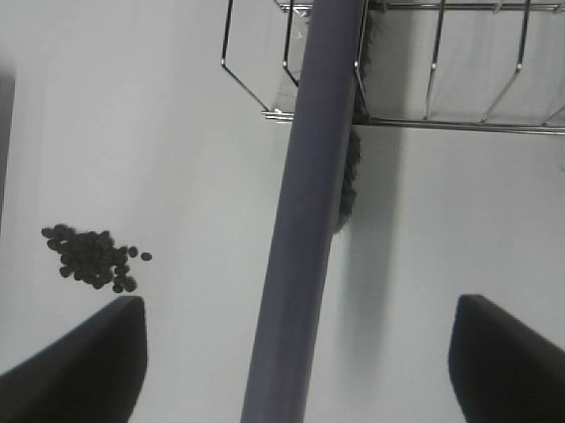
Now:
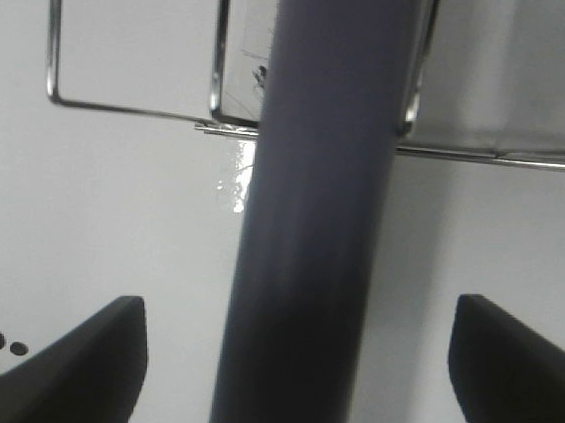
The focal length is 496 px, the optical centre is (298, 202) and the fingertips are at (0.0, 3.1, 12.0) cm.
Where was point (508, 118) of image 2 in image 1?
[432, 103]
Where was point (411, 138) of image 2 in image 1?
[376, 116]
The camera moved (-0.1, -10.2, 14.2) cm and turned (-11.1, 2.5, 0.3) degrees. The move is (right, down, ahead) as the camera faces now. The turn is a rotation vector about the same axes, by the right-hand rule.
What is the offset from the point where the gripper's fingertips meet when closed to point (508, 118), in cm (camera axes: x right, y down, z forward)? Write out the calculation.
In image 1: (432, 103)
Lens distortion: small
With the camera's turn undone = (432, 103) rotated by (11.1, -2.5, -0.3) degrees = (415, -1)
Shift in y = -1 - 118 = -119 px
Pixels from centre = -1 - 202 = -203 px
Depth = (focal length × move down - pixels from centre × move ahead) / shift = (496 × (-10.2) - (-203) × 14.2) / (-119) = (-5059.2 - (-2882.6)) / (-119) = -2176.6 / (-119) = 18.3 cm
Right of the camera = (x - centre x) × depth / focal length = (508 - 298) × 18.3 / 496 = 7.7 cm
Down from the camera = (y - centre y) × depth / focal length = (118 - 202) × 18.3 / 496 = -3.1 cm
Offset = (right, down, depth) - fingertips = (7.7, -3.1, 18.3) - (0.0, 3.1, 12.0) = (7.7, -6.2, 6.3) cm
If I closed now, would that point be between the fingertips? no
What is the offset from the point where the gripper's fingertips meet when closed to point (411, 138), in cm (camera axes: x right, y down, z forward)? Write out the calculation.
In image 1: (376, 116)
Lens distortion: small
With the camera's turn undone = (376, 116) rotated by (11.1, -2.5, -0.3) degrees = (357, 13)
Shift in y = 13 - 138 = -125 px
Pixels from centre = 13 - 202 = -189 px
Depth = (focal length × move down - pixels from centre × move ahead) / shift = (496 × (-10.2) - (-189) × 14.2) / (-125) = (-5059.2 - (-2683.8)) / (-125) = -2375.4 / (-125) = 19.0 cm
Right of the camera = (x - centre x) × depth / focal length = (411 - 298) × 19.0 / 496 = 4.3 cm
Down from the camera = (y - centre y) × depth / focal length = (138 - 202) × 19.0 / 496 = -2.5 cm
Offset = (right, down, depth) - fingertips = (4.3, -2.5, 19.0) - (0.0, 3.1, 12.0) = (4.3, -5.6, 7.0) cm
If I closed now, would that point be between the fingertips? no
